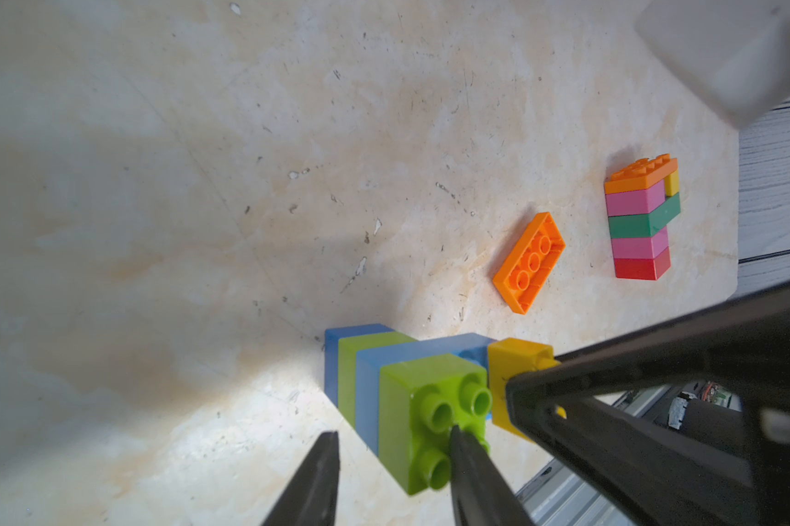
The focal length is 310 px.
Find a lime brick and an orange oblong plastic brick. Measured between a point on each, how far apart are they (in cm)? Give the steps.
Lime brick: pixel (435, 395), depth ≈ 8.4 cm
Orange oblong plastic brick: pixel (520, 278), depth ≈ 21.1 cm
Offset in the image plane ≈ 8.3 cm
Depth offset = 21.1 - 8.4 = 12.7 cm
Total distance = √(offset in the image plane² + depth offset²) = √(8.3² + 12.7²) = 15.2 cm
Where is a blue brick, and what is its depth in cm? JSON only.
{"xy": [337, 334], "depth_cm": 14.1}
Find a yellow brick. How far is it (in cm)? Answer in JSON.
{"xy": [518, 357], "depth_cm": 11.0}
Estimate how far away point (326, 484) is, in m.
0.083
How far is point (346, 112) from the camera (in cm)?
15.0
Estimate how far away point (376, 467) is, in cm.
17.0
